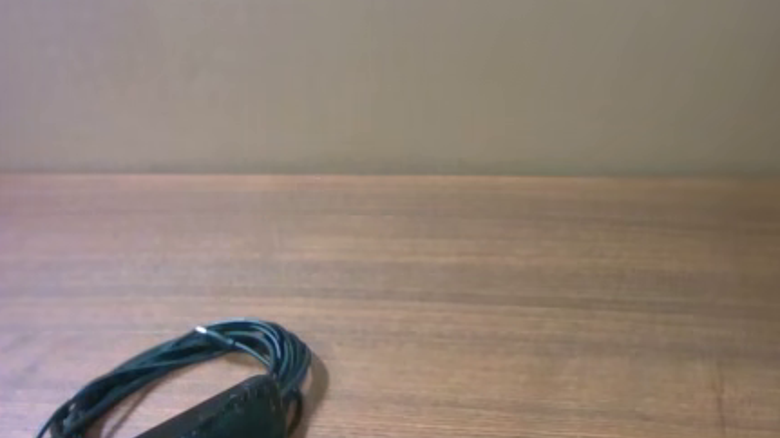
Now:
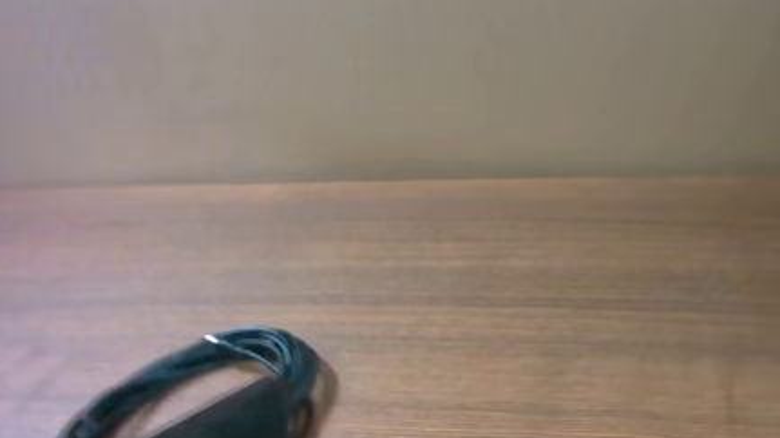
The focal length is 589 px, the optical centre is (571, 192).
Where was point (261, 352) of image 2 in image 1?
[251, 344]
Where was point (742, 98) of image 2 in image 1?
[739, 102]
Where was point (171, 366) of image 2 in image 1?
[159, 357]
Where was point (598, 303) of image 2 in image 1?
[590, 303]
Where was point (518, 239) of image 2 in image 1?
[512, 237]
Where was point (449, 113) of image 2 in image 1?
[446, 109]
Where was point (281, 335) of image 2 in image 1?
[272, 328]
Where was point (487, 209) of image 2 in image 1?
[482, 206]
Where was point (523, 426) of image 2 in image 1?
[514, 424]
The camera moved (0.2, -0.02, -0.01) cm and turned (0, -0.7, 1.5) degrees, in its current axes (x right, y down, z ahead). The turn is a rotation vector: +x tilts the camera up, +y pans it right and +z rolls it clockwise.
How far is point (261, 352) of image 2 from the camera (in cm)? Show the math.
Match in image 1: (251, 344)
Lens distortion: small
Without the rotation = (251, 344) rotated by (0, 0.7, -1.5) degrees = (264, 351)
Shift in x = 264 - 261 = 3 px, too small to triangulate
Depth ≈ 38.7 cm
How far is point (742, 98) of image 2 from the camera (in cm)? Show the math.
Match in image 1: (739, 102)
Lens distortion: small
Without the rotation = (739, 102) rotated by (0, 0.7, -1.5) degrees = (744, 97)
Shift in x = 744 - 742 = 2 px, too small to triangulate
Depth ≈ 60.5 cm
